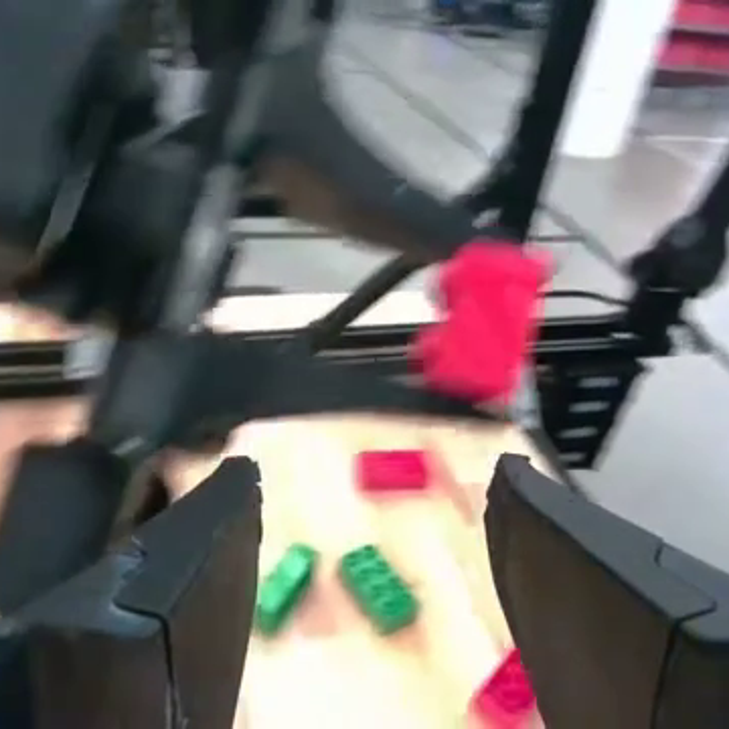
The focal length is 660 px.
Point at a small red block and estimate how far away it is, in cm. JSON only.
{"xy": [387, 468], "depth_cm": 58.9}
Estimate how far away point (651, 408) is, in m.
2.189
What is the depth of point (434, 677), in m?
0.450
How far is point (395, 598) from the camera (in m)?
0.478
